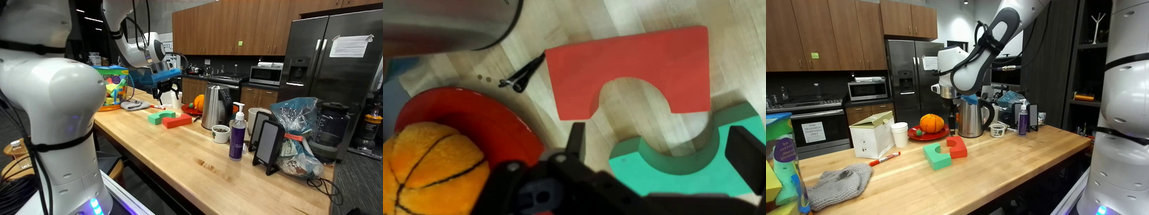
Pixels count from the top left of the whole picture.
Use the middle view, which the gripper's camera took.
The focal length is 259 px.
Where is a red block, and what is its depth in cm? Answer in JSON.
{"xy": [630, 59], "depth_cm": 23.7}
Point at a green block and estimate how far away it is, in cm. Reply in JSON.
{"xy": [684, 181], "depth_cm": 26.3}
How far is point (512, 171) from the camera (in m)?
0.101
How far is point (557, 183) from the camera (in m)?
0.107
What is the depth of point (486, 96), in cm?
30.6
